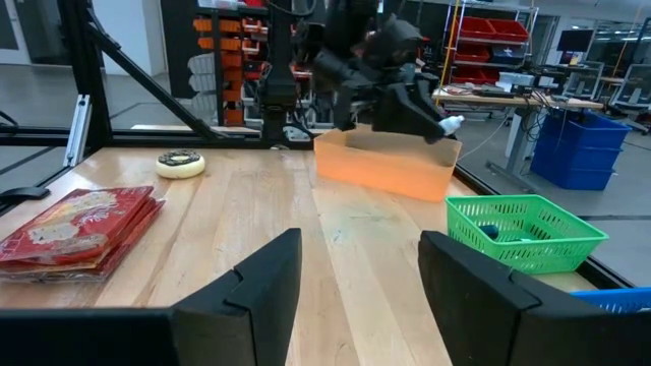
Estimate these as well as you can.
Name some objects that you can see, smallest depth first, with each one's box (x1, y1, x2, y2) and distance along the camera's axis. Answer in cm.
- blue plastic crate: [572, 288, 651, 313], 28.5 cm
- red plastic packet: [0, 186, 153, 264], 35.8 cm
- green plastic basket: [446, 195, 608, 273], 45.3 cm
- blue plastic crate: [541, 110, 631, 148], 253.6 cm
- orange storage bin: [221, 53, 242, 68], 254.0 cm
- orange storage bin: [193, 19, 212, 32], 256.1 cm
- orange storage bin: [224, 69, 242, 81], 260.9 cm
- blue plastic crate: [531, 157, 614, 190], 278.1 cm
- blue plastic crate: [533, 134, 622, 170], 287.7 cm
- red storage bin: [481, 68, 499, 84], 340.5 cm
- red storage bin: [452, 67, 485, 84], 342.8 cm
- red storage bin: [453, 16, 496, 39], 348.2 cm
- red storage bin: [455, 44, 490, 62], 350.3 cm
- red storage bin: [488, 19, 529, 42], 351.7 cm
- black computer monitor: [557, 29, 594, 52], 365.6 cm

